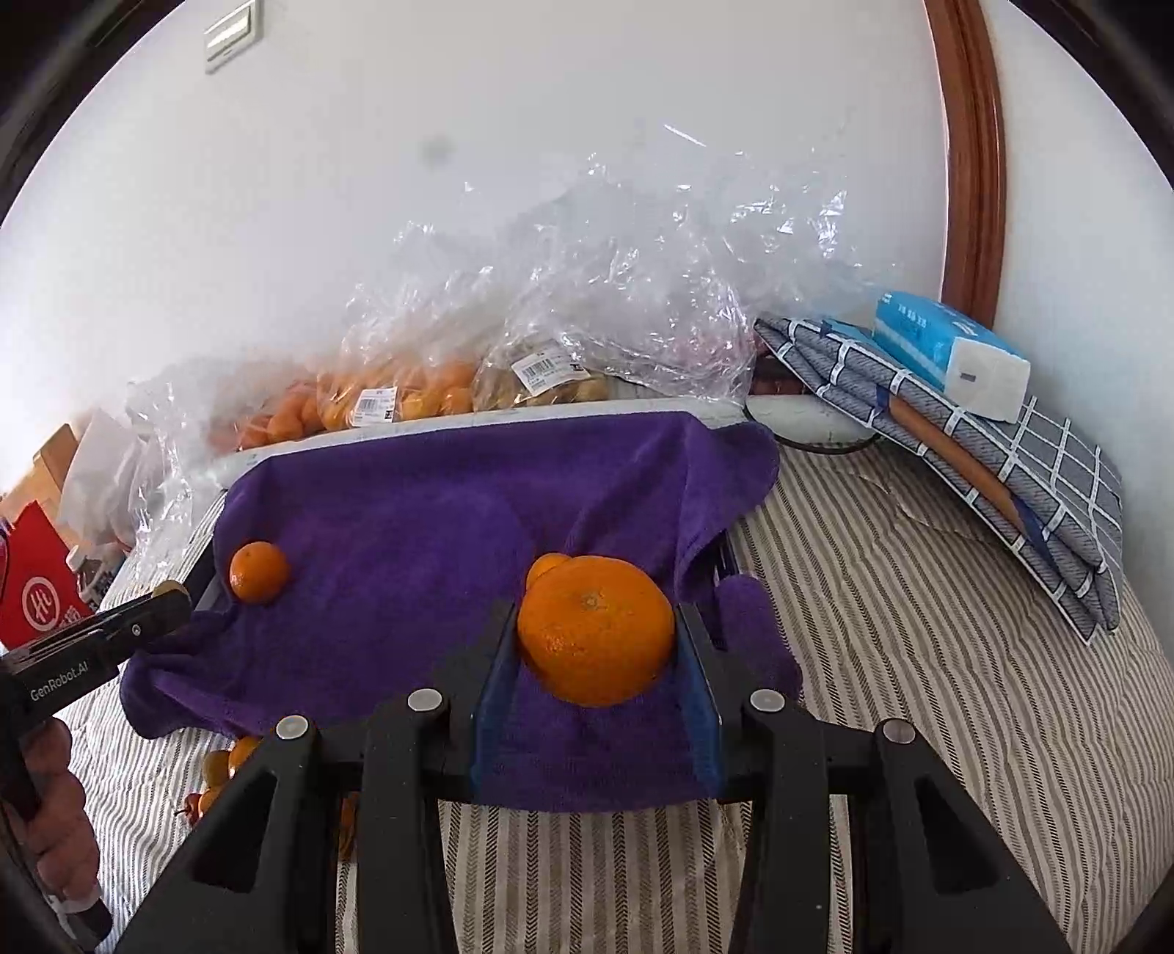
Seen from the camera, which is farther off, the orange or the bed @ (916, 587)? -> the bed
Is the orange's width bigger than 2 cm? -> yes
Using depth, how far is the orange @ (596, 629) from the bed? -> 19.4 cm
